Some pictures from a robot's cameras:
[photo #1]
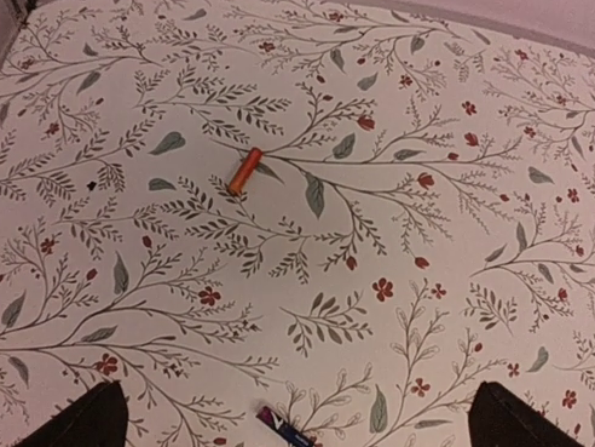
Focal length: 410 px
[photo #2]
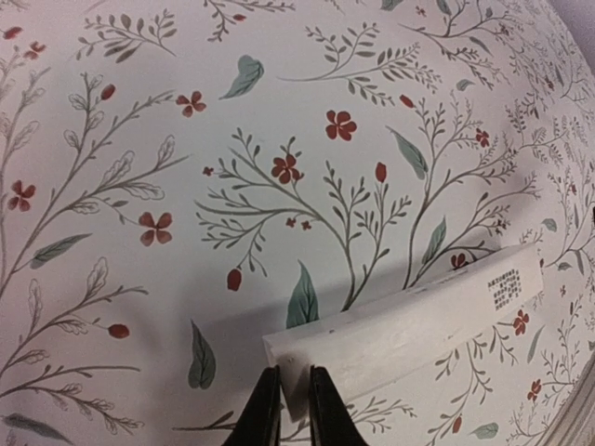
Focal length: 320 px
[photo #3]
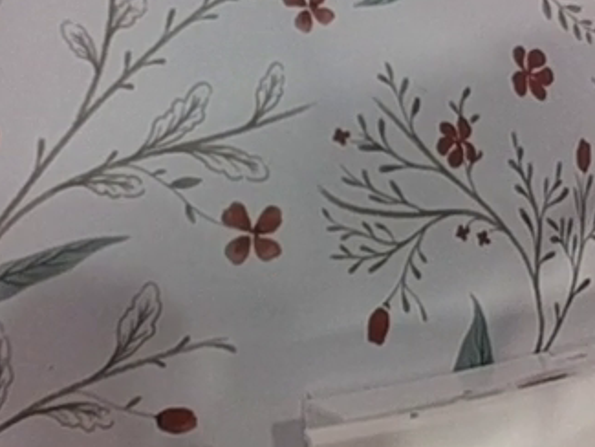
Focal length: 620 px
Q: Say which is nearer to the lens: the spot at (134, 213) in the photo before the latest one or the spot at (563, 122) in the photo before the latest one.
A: the spot at (134, 213) in the photo before the latest one
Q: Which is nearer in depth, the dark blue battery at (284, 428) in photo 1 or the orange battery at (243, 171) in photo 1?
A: the dark blue battery
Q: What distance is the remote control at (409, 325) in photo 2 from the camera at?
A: 107 mm
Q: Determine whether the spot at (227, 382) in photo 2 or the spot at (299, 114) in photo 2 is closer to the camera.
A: the spot at (227, 382) in photo 2
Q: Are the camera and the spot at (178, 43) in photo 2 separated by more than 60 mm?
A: yes
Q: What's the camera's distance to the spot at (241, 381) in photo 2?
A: 111 mm
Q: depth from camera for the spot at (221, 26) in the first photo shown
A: 389 mm
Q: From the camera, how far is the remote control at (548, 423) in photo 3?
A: 120 mm
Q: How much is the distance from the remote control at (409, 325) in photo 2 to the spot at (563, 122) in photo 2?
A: 292 mm
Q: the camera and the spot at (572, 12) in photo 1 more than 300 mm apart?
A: yes
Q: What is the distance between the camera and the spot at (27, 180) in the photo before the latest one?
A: 98 mm
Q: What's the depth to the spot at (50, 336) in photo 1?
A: 261 mm
